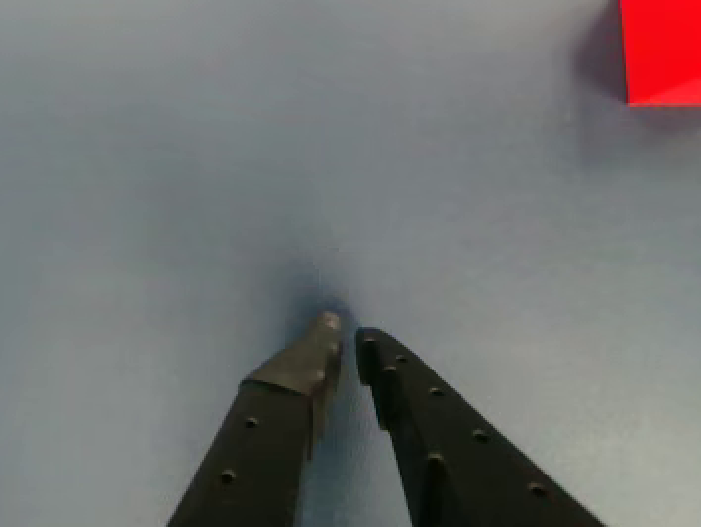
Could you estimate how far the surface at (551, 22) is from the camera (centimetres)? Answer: 14.7cm
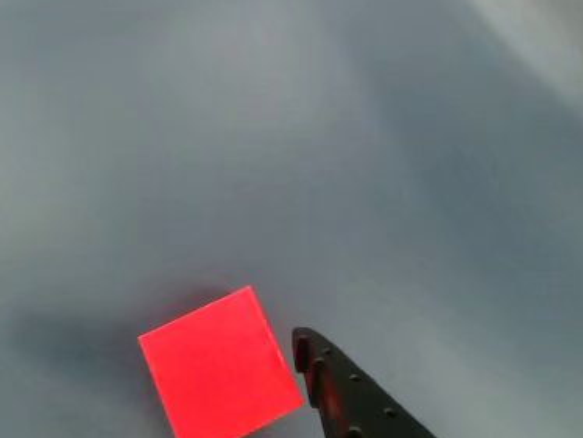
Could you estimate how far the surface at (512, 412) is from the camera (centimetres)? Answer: 17.1cm
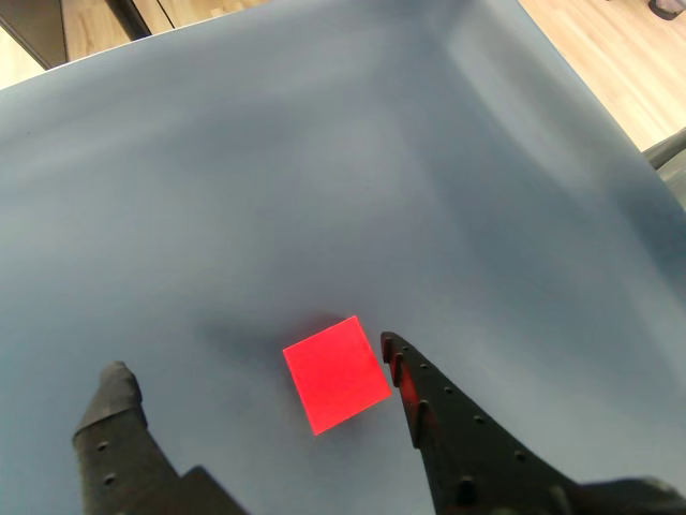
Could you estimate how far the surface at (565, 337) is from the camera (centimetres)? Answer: 15.9cm
